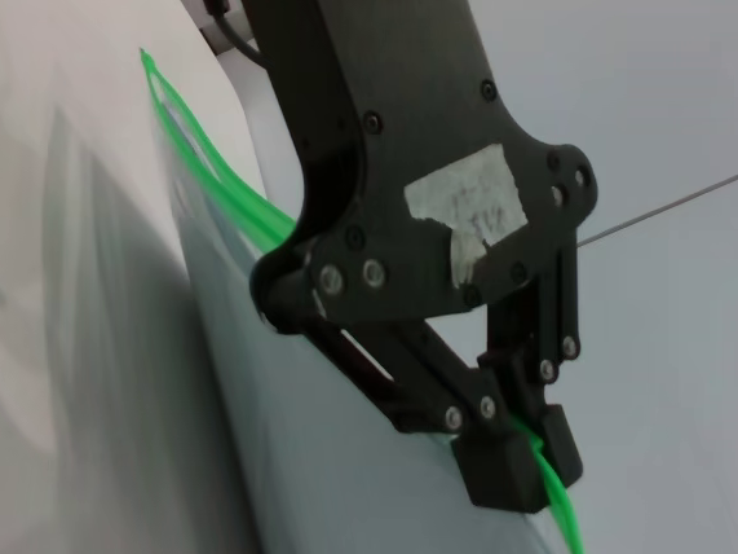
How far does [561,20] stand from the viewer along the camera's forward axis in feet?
2.273

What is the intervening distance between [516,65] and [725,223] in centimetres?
23.1

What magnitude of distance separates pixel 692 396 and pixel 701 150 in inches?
7.78

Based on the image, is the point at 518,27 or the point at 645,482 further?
the point at 518,27

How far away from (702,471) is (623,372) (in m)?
0.080

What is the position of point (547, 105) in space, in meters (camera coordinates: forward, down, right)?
(0.656, -0.144, 0.150)

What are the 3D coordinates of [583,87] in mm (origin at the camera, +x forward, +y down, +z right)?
(654, -158, 179)

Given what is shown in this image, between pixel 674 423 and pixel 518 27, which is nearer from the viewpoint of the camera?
pixel 674 423

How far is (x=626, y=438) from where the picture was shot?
50.8cm

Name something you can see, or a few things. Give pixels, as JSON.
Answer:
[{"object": "zipper", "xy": [210, 165]}]

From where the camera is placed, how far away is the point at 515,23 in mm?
706

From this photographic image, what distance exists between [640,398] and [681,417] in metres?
0.028

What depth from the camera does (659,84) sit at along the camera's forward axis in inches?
24.91

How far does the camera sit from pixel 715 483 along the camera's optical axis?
478 mm

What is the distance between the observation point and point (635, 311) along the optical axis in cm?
54.8

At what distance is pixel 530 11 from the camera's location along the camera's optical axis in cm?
70.8

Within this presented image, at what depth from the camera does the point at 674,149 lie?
0.601 m
